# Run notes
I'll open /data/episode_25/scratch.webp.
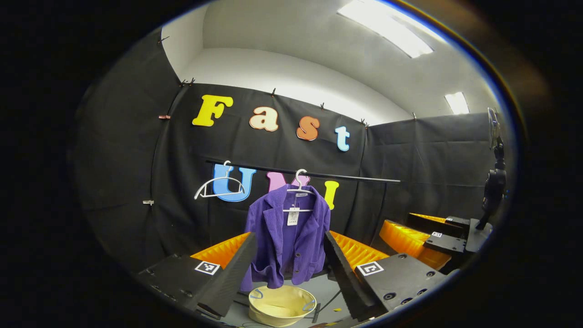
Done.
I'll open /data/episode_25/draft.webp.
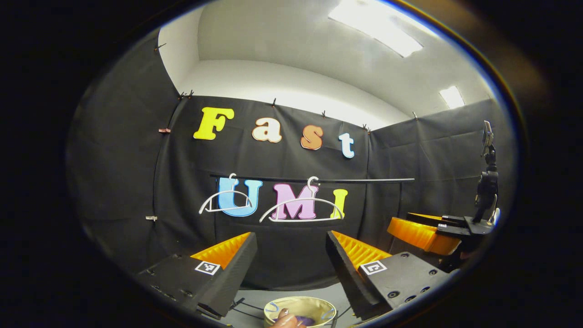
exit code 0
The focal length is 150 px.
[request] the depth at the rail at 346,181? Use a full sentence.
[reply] The depth of the rail at 346,181 is 49.8 centimetres.
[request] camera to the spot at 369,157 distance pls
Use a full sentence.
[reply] The camera is separated from the spot at 369,157 by 113.7 centimetres.
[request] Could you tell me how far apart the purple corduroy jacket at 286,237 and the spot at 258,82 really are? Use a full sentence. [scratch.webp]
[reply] The vector from the purple corduroy jacket at 286,237 to the spot at 258,82 has a length of 150.2 centimetres.
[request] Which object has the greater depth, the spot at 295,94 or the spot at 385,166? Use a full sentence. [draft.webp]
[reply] In terms of distance to the camera, between the spot at 295,94 and the spot at 385,166 the larger belongs to the spot at 295,94.
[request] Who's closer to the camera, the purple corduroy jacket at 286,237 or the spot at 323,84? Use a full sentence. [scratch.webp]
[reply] Of the purple corduroy jacket at 286,237 and the spot at 323,84, the camera is closer to the purple corduroy jacket at 286,237.
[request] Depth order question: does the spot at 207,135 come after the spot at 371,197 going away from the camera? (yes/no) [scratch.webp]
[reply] no
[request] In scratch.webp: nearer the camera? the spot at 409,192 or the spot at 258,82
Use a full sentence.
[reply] In the comparison between the spot at 409,192 and the spot at 258,82, the closer to the camera is the spot at 409,192.
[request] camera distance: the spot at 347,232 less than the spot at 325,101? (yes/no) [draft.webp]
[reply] yes
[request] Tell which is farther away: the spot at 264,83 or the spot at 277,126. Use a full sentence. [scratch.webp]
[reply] Seen from the camera, of the spot at 264,83 and the spot at 277,126 the further one is the spot at 264,83.
